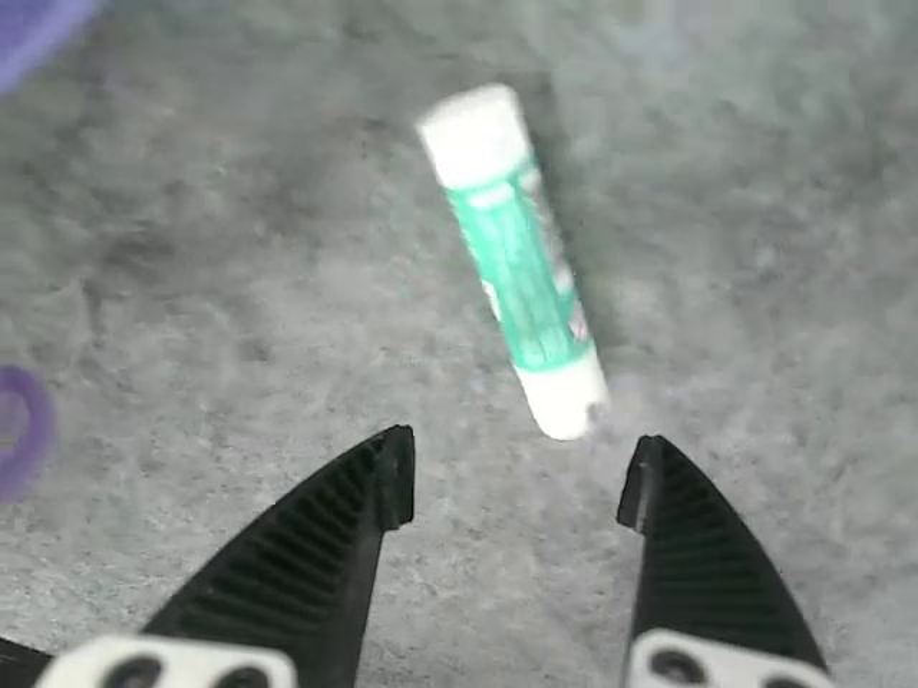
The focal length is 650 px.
Measured across, the green-and-white tube comes to 2.0 centimeters.
Along its longest axis, the green-and-white tube measures 9.2 centimeters.
The z-distance from the camera to the green-and-white tube is 14.5 centimeters.
